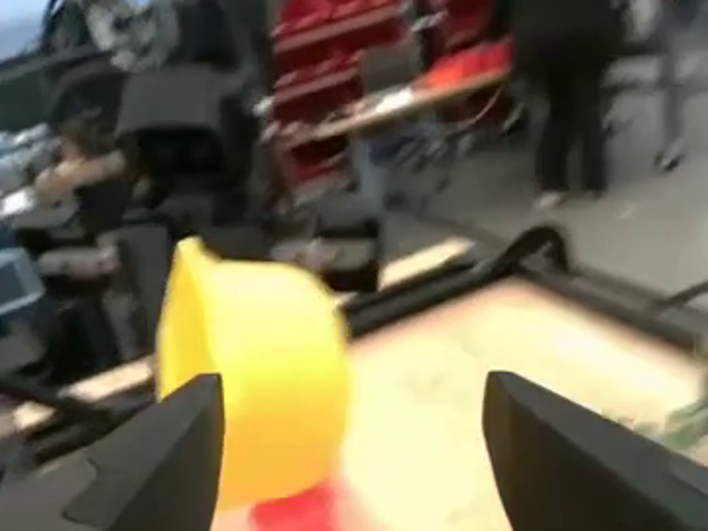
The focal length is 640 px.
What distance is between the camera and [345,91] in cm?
439.2

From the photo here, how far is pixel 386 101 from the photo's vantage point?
3.521 m

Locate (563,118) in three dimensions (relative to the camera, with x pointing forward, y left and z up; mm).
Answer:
(3471, -1080, 763)

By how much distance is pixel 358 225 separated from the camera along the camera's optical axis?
0.995 feet

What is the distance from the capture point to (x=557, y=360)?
591 mm

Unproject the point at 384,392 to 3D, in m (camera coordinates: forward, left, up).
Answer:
(0.611, -0.027, -0.122)

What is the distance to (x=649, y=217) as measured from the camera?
305.4 cm

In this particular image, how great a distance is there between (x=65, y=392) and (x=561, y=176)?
3.358m

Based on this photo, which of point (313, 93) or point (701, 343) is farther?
point (313, 93)

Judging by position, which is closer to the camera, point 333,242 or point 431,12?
point 333,242

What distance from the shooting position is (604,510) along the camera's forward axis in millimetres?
73

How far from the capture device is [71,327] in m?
2.709

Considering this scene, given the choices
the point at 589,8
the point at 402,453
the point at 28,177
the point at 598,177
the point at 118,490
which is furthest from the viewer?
the point at 598,177

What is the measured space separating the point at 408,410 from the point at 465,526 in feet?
0.509

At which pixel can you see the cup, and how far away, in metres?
[246,382], 0.156 metres

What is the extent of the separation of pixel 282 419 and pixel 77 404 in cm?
56.3

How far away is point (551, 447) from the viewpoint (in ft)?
0.277

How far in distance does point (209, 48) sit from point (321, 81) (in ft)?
13.683
